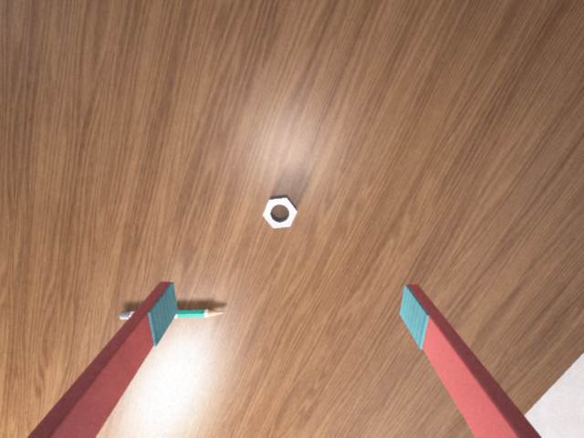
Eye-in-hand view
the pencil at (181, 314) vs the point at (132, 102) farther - the pencil at (181, 314)
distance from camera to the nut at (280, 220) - 0.30 m
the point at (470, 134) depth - 0.28 m
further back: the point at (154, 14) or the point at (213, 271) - the point at (213, 271)
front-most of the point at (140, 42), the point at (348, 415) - the point at (140, 42)
